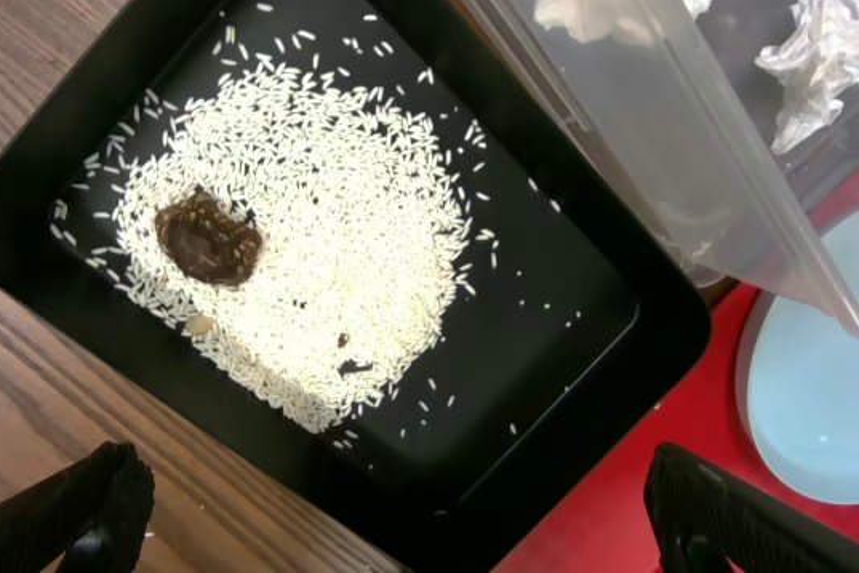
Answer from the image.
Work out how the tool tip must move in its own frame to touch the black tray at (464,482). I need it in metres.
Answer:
0.036 meters to the right, 0.150 meters down and 0.138 meters forward
